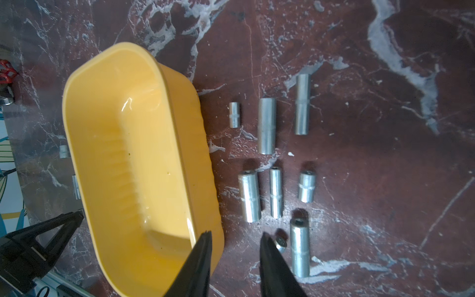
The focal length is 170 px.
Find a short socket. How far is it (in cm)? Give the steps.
Position in the image: (248, 175)
Opposite edges: (241, 197), (259, 195)
Span in the image = √((259 − 241)² + (197 − 195)²) = 18 px
Real span ≈ 1.8 cm
Depth = focal length × real span / span in the image = 170 × 1.8 / 18 = 17.0 cm
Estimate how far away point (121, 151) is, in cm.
24.5
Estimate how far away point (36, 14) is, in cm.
31.1
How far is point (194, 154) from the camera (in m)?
0.165
